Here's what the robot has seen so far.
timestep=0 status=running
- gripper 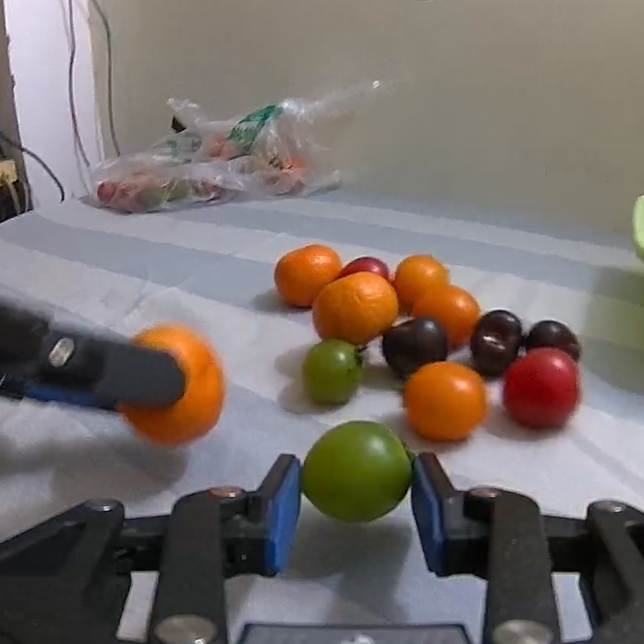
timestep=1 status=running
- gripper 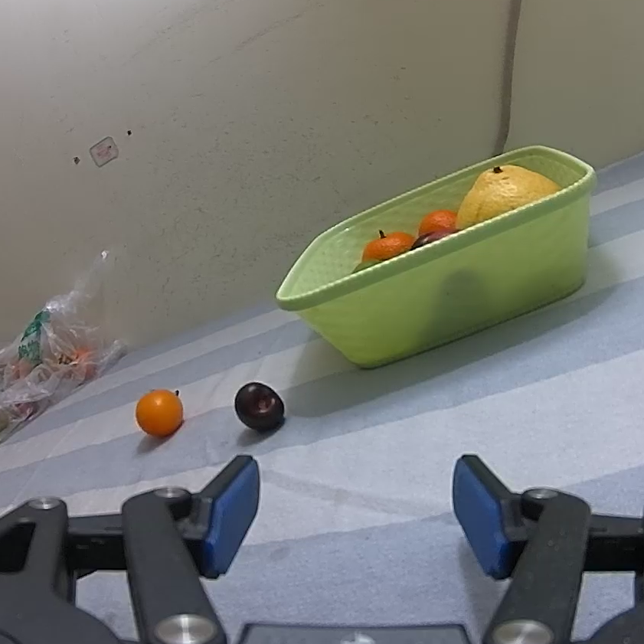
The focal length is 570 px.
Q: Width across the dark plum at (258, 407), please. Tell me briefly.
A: My estimate is 1.1in.
